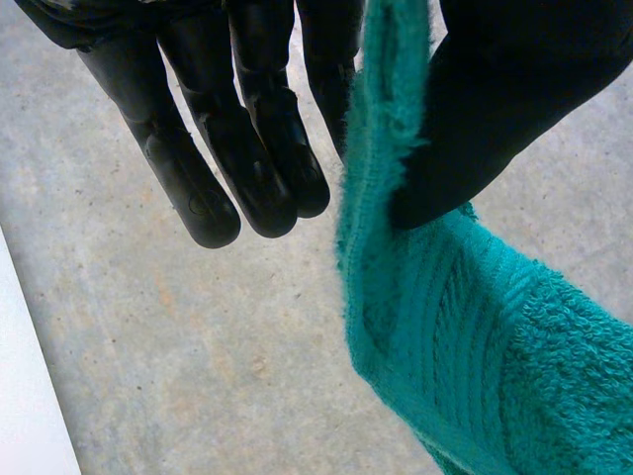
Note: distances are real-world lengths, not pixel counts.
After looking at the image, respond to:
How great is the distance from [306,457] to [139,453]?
276 millimetres

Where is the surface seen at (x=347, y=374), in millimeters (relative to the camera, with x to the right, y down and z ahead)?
(53, 237, 686)

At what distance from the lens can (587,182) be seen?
2.629ft

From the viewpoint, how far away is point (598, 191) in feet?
2.617

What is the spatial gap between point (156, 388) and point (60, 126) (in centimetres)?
54.7

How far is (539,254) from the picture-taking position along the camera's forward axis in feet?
2.482

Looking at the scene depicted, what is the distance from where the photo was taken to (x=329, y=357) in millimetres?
690

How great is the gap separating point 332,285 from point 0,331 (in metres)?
0.563

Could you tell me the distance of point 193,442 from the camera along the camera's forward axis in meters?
0.647

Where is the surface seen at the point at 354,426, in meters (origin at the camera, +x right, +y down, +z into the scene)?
(0.064, 0.319, 0.665)

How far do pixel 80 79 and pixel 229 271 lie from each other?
0.514 meters

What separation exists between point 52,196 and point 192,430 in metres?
0.508

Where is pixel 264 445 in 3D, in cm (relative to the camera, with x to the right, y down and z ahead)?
(-8.9, 34.6, 65.1)

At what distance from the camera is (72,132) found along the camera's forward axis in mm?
766

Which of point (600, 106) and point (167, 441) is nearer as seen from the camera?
point (167, 441)

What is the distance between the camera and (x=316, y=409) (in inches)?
26.32

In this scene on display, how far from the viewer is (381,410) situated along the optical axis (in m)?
0.675

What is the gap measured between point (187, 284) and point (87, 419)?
0.274 metres

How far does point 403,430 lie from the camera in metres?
0.667
